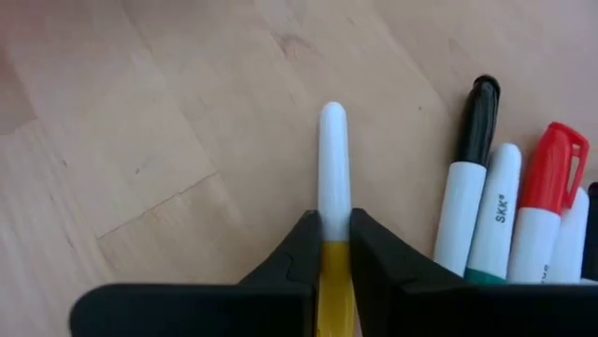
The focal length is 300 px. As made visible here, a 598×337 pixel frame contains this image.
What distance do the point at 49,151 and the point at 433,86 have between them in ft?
0.42

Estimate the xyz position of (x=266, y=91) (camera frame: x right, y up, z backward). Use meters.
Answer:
(-0.012, 0.027, -0.103)

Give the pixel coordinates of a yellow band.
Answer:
(335,290)

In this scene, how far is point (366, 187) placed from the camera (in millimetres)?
101

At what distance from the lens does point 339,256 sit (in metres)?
0.09

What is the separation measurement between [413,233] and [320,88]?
0.190 ft

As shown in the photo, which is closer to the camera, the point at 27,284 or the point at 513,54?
the point at 27,284

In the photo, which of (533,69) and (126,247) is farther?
(533,69)

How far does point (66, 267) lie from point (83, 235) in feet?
0.03

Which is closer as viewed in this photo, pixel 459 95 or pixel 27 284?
pixel 27 284

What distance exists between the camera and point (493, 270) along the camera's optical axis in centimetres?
9.4

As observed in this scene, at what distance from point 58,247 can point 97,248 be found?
1.1cm

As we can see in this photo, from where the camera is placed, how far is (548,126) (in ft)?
0.34

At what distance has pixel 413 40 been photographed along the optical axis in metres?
0.11

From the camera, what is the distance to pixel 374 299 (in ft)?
0.24

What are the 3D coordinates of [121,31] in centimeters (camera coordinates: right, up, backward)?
(-6.1, 4.7, -10.1)

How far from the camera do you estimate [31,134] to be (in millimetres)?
94

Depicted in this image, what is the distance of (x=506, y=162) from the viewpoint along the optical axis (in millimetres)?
100
